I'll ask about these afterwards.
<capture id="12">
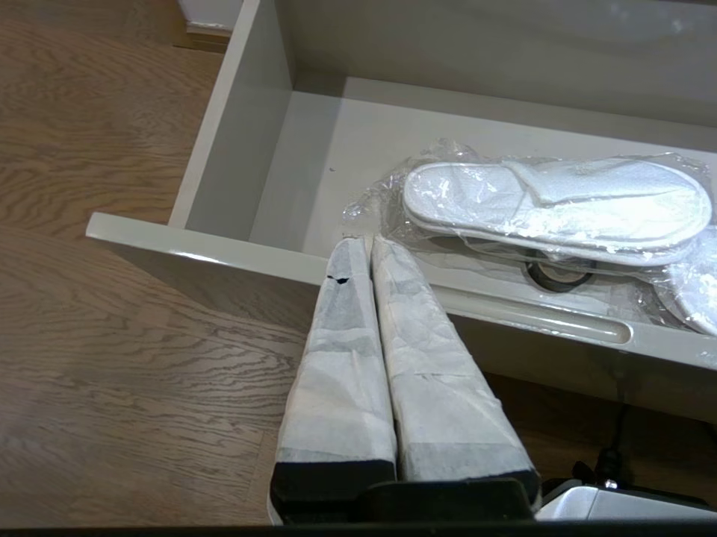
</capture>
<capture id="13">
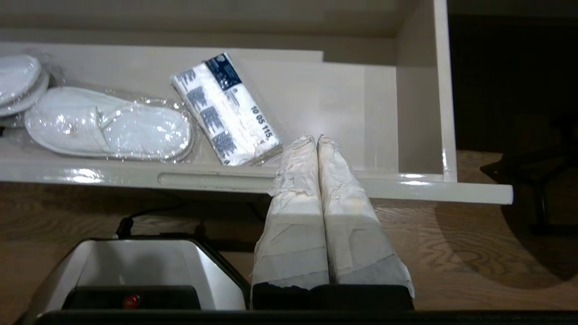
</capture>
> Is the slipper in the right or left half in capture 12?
right
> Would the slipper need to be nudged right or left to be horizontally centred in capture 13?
right
